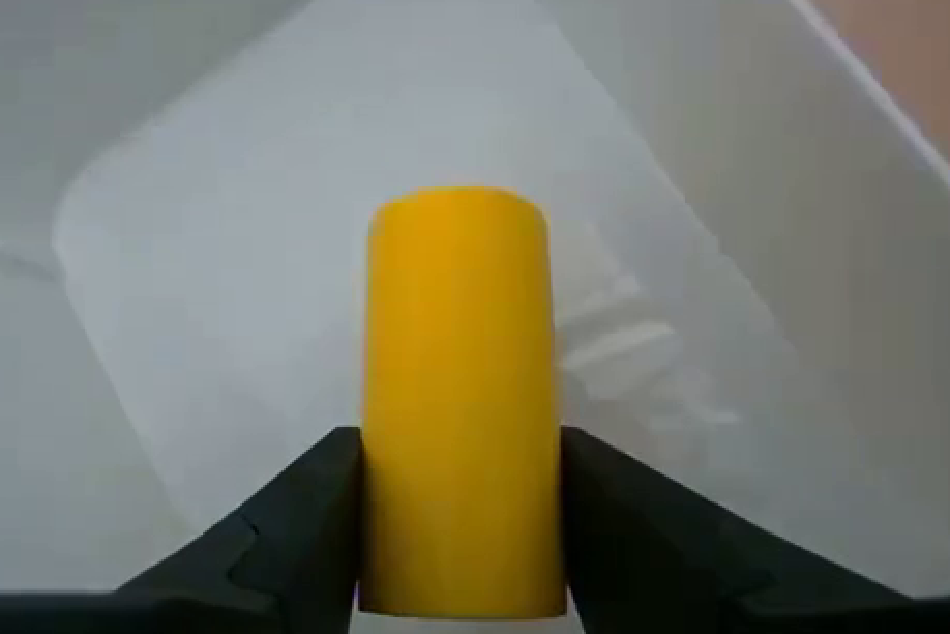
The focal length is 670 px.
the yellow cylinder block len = 6 cm
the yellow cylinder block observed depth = 9 cm
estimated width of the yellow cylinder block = 3 cm
